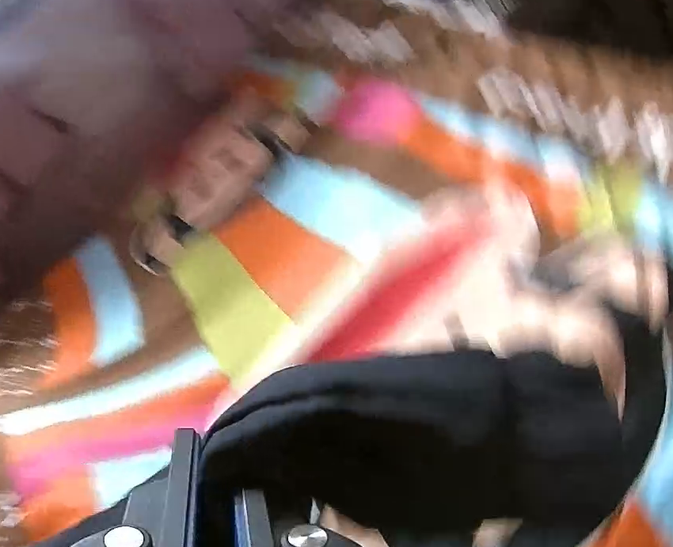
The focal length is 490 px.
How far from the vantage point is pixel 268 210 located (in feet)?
2.152

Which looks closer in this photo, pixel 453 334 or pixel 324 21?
pixel 453 334

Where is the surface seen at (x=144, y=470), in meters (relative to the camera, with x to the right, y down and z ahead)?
(-0.137, 0.146, 0.317)

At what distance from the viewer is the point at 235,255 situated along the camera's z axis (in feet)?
2.004

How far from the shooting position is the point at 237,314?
515 mm

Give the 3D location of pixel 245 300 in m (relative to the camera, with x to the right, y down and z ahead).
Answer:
(-0.100, 0.030, 0.531)

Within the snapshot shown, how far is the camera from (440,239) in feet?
1.506

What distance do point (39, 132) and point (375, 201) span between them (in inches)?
26.36

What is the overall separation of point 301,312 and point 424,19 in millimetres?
584

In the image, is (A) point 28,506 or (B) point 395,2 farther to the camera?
(B) point 395,2

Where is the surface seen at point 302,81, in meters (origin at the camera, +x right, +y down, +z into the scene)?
(-0.044, -0.334, 0.804)

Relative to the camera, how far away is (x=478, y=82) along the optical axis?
2.029ft

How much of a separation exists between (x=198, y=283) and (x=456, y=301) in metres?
0.343

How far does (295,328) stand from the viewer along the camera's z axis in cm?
44.8

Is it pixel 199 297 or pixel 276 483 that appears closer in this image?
pixel 276 483

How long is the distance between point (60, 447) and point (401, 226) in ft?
1.253

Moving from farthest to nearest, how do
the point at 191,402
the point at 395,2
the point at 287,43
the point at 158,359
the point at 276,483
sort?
the point at 287,43 → the point at 395,2 → the point at 158,359 → the point at 191,402 → the point at 276,483

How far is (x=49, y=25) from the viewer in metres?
0.752

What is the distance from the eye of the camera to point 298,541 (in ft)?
0.239

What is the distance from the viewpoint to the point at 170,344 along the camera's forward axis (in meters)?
0.518

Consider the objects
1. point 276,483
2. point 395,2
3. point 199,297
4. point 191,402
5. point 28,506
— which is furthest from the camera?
point 395,2

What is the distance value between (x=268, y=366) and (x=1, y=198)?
0.682 m

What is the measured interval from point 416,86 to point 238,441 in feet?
2.141
